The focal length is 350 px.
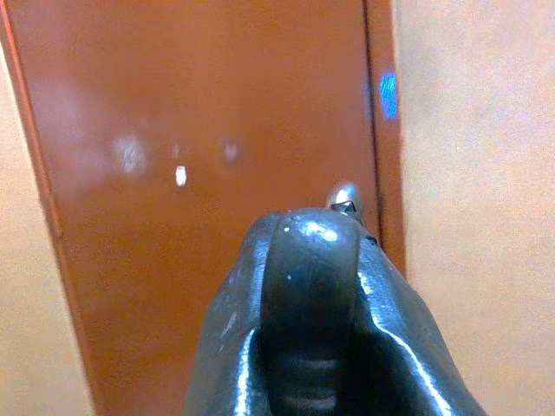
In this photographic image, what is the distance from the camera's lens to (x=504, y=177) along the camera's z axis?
50.4 cm

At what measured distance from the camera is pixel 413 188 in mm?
564

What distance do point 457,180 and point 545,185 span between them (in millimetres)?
111

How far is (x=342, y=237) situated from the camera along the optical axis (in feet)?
0.197

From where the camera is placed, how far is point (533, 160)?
486 millimetres

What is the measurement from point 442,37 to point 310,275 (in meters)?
0.589

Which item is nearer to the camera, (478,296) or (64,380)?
(478,296)

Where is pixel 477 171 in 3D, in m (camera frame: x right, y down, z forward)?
(0.295, -0.050, 0.517)

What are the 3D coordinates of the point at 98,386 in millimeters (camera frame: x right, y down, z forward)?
(-457, 462, 874)

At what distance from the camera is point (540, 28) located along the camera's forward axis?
0.469 meters

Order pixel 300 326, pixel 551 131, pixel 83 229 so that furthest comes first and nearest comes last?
pixel 83 229
pixel 551 131
pixel 300 326

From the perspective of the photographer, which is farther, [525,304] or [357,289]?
[525,304]

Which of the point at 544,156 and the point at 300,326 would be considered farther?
the point at 544,156

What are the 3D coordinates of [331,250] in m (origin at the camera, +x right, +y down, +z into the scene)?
(0.009, 0.008, 0.058)

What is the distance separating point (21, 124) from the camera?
889mm

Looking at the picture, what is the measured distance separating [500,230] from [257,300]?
565 millimetres

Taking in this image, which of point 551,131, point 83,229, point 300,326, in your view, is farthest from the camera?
point 83,229

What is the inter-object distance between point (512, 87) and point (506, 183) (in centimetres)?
13.4

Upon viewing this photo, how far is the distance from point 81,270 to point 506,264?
0.894 meters

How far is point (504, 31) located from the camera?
0.494 metres

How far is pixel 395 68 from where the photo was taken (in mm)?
567

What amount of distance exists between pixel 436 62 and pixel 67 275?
0.917 meters

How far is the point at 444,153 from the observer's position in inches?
21.05
